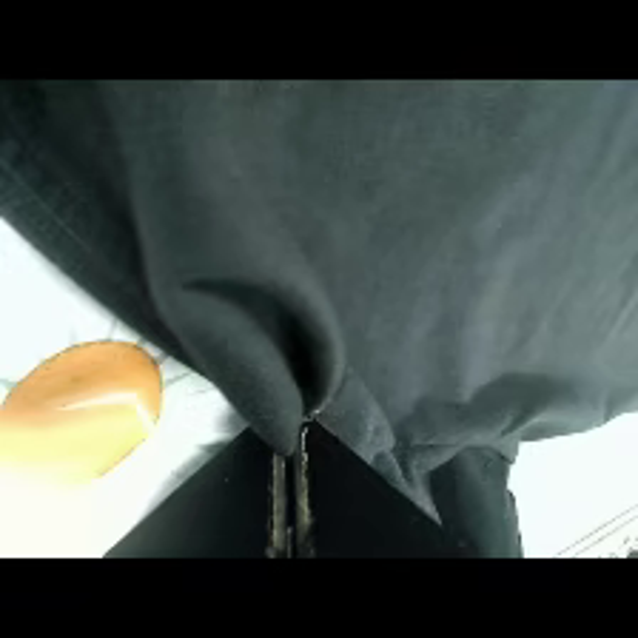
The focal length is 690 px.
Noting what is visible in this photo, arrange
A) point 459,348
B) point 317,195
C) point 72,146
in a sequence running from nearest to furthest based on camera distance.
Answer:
point 72,146 → point 317,195 → point 459,348

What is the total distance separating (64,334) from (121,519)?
6.1cm

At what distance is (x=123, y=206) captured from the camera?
0.410 feet

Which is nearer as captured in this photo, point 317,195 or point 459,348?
point 317,195

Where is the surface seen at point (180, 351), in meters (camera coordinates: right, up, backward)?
(-0.026, -0.005, -0.152)

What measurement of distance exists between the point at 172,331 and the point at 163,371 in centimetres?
1.4

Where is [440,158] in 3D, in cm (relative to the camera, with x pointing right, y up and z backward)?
(3.7, 4.4, -17.6)

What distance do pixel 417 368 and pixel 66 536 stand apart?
0.115 metres

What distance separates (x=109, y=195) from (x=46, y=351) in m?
0.035

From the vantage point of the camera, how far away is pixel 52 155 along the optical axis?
4.51 inches

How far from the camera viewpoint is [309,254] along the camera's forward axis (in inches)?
6.51

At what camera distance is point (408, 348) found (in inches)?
8.34

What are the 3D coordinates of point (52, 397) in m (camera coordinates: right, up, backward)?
(-0.049, -0.013, -0.137)

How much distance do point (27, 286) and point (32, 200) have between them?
1.7cm

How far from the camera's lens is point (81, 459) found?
0.148 metres

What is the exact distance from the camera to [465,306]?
8.49 inches

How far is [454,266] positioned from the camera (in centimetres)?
20.3

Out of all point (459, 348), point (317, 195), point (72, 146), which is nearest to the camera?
point (72, 146)

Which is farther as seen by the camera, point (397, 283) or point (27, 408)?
point (397, 283)

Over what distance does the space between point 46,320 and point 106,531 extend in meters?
0.067

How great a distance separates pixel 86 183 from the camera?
120mm

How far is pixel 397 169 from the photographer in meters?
0.170
